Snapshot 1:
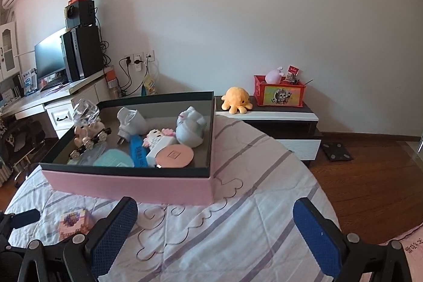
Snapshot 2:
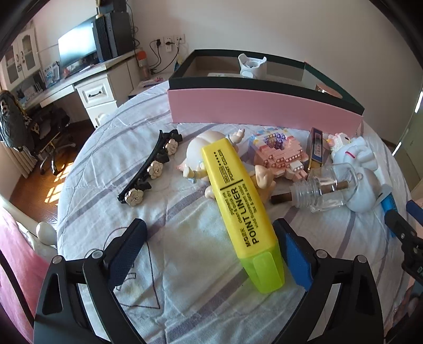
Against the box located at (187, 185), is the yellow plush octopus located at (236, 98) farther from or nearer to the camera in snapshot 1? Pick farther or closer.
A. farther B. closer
A
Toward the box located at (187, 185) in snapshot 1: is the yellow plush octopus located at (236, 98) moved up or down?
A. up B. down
B
